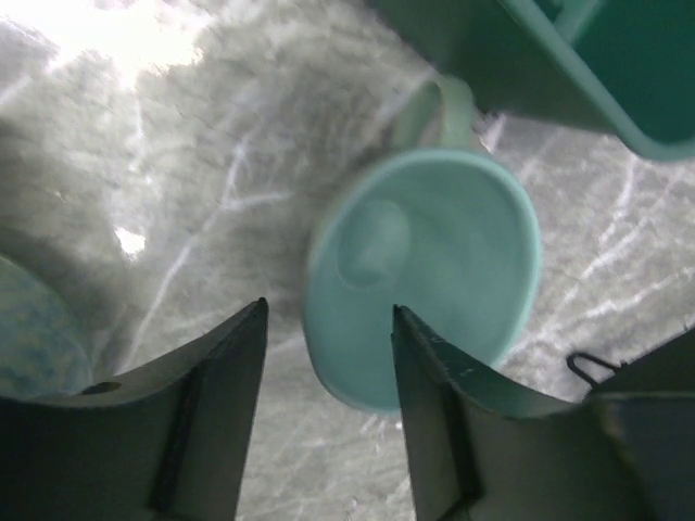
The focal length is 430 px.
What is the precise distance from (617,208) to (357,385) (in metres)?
0.18

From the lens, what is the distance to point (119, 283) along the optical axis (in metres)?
0.17

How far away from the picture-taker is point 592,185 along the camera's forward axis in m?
0.22

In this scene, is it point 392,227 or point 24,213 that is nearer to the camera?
point 24,213

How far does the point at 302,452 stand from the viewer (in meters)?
0.23

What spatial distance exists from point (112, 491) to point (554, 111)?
147 millimetres

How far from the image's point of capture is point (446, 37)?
137mm

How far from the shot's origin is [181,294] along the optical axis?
17.8 cm

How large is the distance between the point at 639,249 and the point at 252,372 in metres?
0.23

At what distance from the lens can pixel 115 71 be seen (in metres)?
0.14

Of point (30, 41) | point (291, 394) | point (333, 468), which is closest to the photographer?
point (30, 41)

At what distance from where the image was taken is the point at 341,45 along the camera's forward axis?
0.529 feet

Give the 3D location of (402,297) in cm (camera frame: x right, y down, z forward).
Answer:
(2.6, 1.6, 19.4)

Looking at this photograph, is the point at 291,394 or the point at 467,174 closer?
the point at 467,174

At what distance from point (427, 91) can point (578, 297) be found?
0.552ft

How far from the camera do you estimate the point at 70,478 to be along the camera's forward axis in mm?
50

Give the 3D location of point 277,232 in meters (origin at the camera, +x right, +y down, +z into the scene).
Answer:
(-0.029, -0.013, 0.180)
